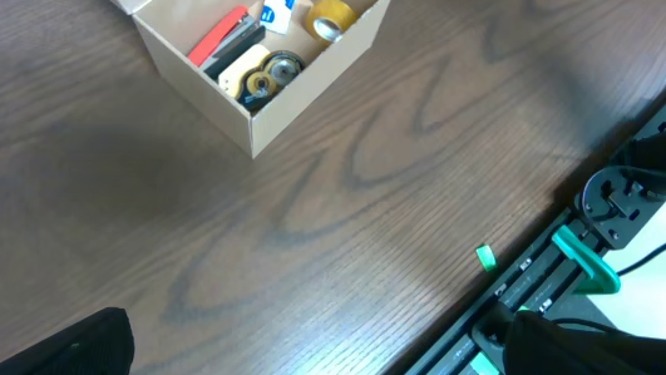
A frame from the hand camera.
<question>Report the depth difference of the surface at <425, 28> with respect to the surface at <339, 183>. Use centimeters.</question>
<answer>approx. 6.8 cm</answer>
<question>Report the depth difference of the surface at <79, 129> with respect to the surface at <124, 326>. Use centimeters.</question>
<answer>approx. 29.8 cm</answer>
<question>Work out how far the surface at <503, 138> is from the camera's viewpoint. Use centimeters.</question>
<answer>approx. 46.3 cm</answer>
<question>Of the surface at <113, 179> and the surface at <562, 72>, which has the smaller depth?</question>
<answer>the surface at <113, 179></answer>
